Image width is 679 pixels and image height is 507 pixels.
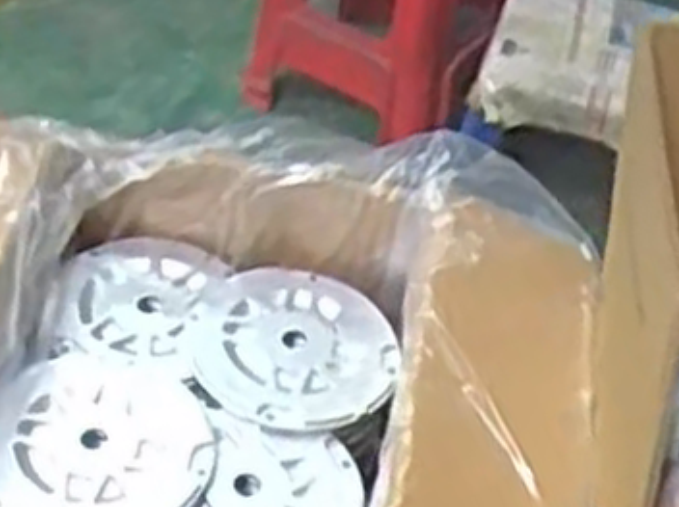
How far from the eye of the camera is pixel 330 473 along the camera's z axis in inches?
31.52

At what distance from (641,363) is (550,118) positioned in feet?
3.193

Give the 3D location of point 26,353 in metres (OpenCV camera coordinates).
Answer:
(-0.188, 0.060, 0.801)

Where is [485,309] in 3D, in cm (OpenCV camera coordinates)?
(8.5, 3.3, 78.5)

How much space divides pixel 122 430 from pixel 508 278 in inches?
9.71

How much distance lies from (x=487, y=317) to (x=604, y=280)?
0.272ft

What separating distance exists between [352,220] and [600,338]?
18.1 centimetres

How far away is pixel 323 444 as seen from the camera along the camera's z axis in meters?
0.813

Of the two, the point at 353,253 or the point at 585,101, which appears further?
the point at 585,101

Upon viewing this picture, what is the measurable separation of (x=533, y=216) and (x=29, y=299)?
320 mm

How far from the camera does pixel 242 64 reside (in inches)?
81.25

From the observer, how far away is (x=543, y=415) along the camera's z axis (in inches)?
30.80

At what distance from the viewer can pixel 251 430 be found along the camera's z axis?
809 millimetres

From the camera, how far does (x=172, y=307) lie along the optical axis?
874mm

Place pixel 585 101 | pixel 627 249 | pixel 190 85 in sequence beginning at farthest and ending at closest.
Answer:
pixel 190 85
pixel 585 101
pixel 627 249

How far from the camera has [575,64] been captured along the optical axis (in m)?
1.712

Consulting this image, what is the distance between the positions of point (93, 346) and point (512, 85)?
98.3 cm

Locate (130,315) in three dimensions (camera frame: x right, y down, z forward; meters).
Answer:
(-0.136, 0.040, 0.868)

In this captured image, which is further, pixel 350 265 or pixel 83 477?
pixel 350 265

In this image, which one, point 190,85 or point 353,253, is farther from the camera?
point 190,85

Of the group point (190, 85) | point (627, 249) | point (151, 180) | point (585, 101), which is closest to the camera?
point (627, 249)

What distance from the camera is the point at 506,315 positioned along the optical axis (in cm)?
78.8

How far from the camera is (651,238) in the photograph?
76.5 centimetres
